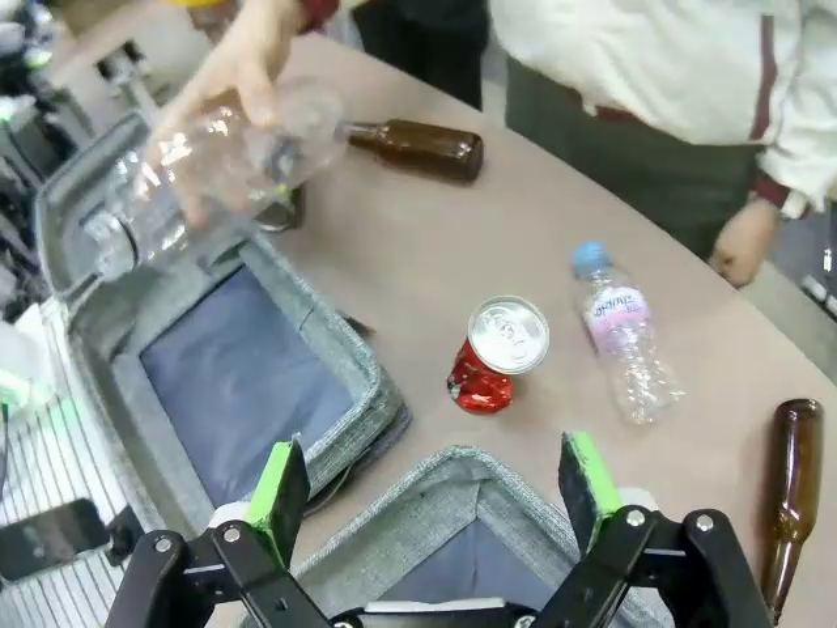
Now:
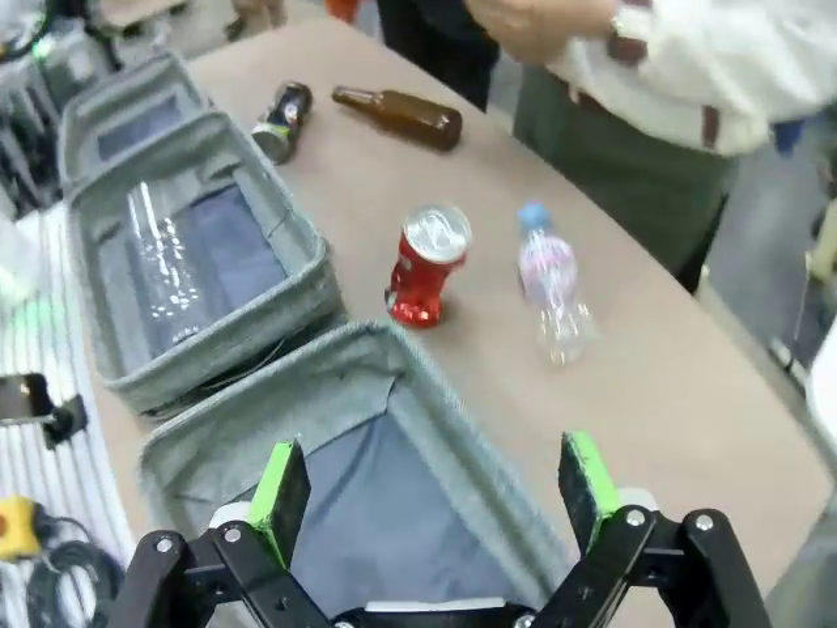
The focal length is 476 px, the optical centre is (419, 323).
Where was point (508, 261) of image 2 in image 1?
[568, 310]
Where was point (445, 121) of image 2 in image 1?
[466, 149]
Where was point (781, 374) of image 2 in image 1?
[817, 308]
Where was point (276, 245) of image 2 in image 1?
[310, 338]
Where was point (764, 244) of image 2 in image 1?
hidden
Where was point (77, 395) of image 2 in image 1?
[127, 505]
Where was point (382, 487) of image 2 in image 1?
[486, 596]
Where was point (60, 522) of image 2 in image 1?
out of view
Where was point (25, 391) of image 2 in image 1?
[77, 522]
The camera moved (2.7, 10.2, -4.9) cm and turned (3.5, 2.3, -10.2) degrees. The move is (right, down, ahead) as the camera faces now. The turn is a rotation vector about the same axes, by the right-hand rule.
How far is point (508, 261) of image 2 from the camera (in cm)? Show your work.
In image 1: (568, 310)
Lens distortion: small
Without the rotation = (568, 310) rotated by (-3.5, -2.3, 10.2) degrees = (545, 364)
Parallax in y = 364 - 261 = 103 px
Pixels from centre = 364 - 323 = 41 px
Depth = (focal length * move down - pixels from centre * move ahead) / parallax = (476 * 10.2 - 41 * (-4.9)) / 103 = (4855.2 - (-200.9)) / 103 = 5056.1 / 103 = 49.1 cm
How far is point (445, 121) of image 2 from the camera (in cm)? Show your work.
In image 1: (466, 149)
Lens distortion: too large to triangulate
Depth by eye ≈ 54.9 cm
